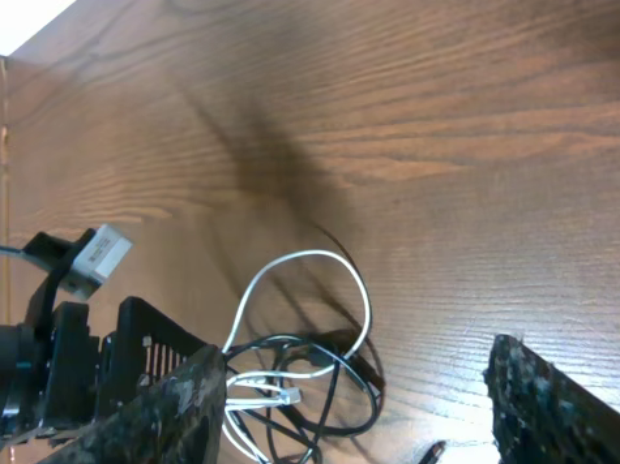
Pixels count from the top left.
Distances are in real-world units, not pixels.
what is distance between the spot at pixel (118, 254) and the spot at pixel (482, 34) 0.290 m
Camera-to-spot at pixel (118, 254) range? 0.299 m
From the camera, how far is the spot at pixel (478, 322)? 0.278 m
which is deeper the spot at pixel (171, 296) or the spot at pixel (482, 34) the spot at pixel (171, 296)
what depth is the spot at pixel (196, 50) at 0.475 m
What's the distance to the spot at pixel (64, 411) from the camera position? 0.217 m
Please give distance of the spot at pixel (64, 411) from the spot at pixel (478, 322). 0.243 m
